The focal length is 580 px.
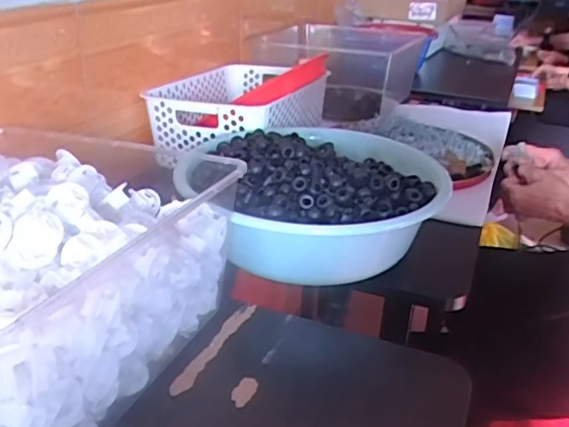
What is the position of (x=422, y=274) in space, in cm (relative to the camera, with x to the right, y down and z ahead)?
(14.7, 6.5, 61.0)

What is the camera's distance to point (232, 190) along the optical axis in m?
0.544

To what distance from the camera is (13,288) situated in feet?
1.315

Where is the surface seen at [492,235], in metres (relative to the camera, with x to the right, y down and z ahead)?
(0.722, 0.076, 1.996)

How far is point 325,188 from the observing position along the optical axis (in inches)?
22.84

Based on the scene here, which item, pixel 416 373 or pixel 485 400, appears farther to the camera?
pixel 485 400

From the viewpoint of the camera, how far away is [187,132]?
81.4 centimetres

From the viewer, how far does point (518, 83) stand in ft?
7.428

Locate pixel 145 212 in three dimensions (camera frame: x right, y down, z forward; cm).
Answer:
(-13.0, 0.0, 53.6)

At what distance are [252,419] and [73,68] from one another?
0.501 metres

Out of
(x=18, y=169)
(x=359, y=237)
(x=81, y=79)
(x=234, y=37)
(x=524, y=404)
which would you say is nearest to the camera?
(x=18, y=169)

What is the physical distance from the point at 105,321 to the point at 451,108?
1018 mm

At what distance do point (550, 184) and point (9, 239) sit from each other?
70.4cm

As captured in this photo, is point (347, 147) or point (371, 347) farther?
point (347, 147)

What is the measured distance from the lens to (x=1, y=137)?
60.7cm

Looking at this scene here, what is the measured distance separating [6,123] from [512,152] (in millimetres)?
717

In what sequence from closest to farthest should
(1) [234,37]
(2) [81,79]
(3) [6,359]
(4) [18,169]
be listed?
(3) [6,359], (4) [18,169], (2) [81,79], (1) [234,37]

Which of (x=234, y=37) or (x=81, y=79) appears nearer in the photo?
(x=81, y=79)

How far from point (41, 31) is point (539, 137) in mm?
2166

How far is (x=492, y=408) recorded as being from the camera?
88.0 centimetres

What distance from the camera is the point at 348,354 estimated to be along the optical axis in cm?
50.7

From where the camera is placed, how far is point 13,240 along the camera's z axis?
41.9cm

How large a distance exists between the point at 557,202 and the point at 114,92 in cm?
63.8
